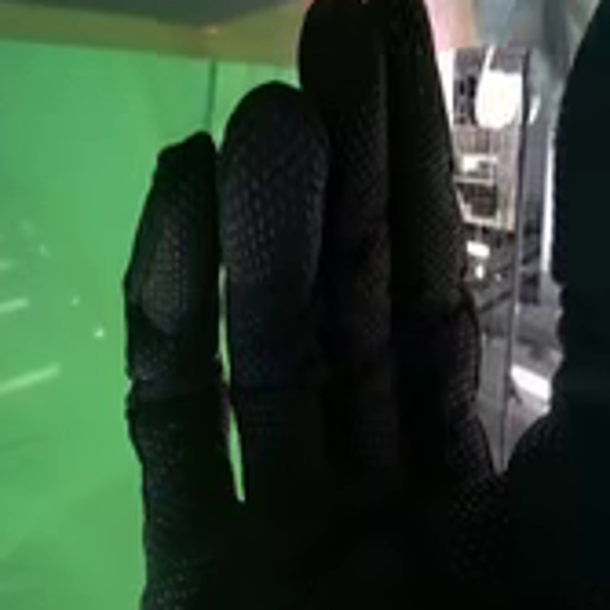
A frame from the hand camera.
Between the point at <107, 494> and the point at <49, 217>, the one that comes first in depth is the point at <49, 217>.
Relative to the camera, the point at <45, 213> sits at a depth of 103 cm.
As far as I can tell, the point at <60, 370> is 109 cm from the camera.
The scene depth at the point at <1, 356> is 102 cm.
